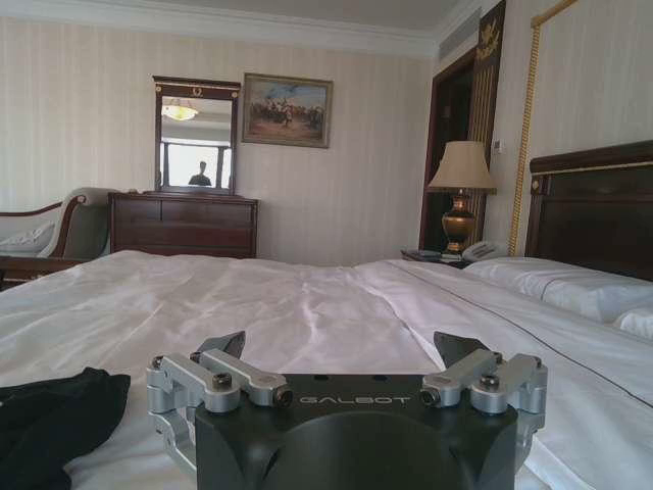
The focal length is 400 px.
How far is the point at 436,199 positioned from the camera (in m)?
3.517

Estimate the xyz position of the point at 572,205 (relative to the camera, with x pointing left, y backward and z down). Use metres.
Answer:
(-1.109, -1.747, -0.187)

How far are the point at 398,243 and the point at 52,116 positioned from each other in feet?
10.114

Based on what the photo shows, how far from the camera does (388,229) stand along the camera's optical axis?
11.919 feet

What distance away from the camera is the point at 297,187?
3.501 m

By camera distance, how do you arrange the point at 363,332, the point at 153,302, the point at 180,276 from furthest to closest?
the point at 180,276 > the point at 153,302 > the point at 363,332

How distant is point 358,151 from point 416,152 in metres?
0.531

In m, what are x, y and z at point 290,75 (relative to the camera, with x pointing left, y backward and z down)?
(0.268, -3.379, -1.472)

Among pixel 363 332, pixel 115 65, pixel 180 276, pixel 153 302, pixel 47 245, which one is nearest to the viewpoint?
pixel 363 332

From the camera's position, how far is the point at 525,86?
7.160 feet

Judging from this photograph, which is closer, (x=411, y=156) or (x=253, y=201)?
(x=253, y=201)

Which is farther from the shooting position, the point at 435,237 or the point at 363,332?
the point at 435,237

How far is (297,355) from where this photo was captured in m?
0.747

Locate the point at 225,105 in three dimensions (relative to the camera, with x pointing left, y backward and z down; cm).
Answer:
(80.0, -331.9, -119.0)

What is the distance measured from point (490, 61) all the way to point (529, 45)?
0.372 m

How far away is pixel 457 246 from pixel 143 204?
223.9 centimetres

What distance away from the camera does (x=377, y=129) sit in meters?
3.520

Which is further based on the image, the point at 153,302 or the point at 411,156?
the point at 411,156

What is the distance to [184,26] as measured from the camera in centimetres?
322.6

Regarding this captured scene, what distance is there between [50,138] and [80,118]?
11.16 inches

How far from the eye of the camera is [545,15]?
80.47 inches

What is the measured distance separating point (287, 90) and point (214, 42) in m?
0.700

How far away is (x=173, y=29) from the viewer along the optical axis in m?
3.219
